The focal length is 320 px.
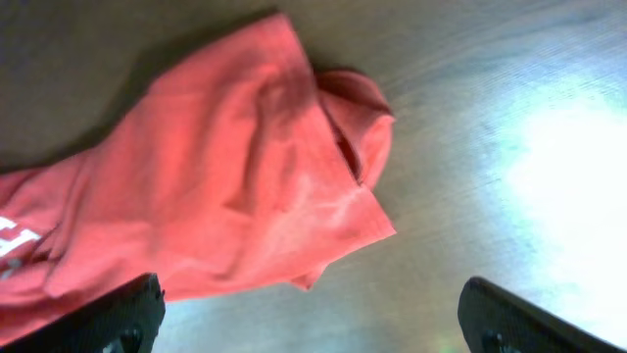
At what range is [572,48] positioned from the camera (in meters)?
0.170

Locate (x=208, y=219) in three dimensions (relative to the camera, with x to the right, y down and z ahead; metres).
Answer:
(-0.077, 0.033, 0.239)

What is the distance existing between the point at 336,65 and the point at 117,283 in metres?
0.265

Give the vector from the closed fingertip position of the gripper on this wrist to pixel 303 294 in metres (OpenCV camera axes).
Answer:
(-0.007, 0.074, 0.195)

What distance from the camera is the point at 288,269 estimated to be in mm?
268

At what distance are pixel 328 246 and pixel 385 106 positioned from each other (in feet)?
0.389

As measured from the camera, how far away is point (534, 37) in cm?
16.9

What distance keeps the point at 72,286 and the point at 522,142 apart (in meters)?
0.380

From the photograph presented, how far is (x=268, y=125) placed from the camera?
0.667 ft

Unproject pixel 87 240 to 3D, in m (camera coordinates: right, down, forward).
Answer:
(-0.180, 0.053, 0.255)

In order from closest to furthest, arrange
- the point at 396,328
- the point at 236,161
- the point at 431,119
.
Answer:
the point at 431,119 → the point at 236,161 → the point at 396,328

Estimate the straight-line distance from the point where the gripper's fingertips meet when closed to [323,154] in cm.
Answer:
12.0

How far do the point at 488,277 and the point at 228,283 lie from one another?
21.7 centimetres

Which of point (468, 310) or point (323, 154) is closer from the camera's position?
point (468, 310)

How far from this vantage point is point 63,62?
211 millimetres

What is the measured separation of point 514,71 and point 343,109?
99 millimetres

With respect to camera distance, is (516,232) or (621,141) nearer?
(621,141)

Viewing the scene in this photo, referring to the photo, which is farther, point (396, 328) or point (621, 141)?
point (396, 328)

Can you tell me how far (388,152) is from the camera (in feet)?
0.695

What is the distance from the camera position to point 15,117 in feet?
0.779

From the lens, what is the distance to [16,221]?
0.881 ft

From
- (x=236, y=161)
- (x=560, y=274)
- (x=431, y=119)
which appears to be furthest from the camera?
(x=560, y=274)

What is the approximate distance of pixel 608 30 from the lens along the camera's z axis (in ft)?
0.538

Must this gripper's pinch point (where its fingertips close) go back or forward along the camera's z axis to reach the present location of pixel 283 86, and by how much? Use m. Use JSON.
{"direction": "forward", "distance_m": 0.100}

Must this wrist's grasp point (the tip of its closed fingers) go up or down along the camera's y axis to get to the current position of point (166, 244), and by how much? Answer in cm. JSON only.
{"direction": "down", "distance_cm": 2.0}

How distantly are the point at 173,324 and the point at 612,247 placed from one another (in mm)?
396

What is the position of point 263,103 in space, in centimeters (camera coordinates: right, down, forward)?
(-3.0, -4.5, 20.0)
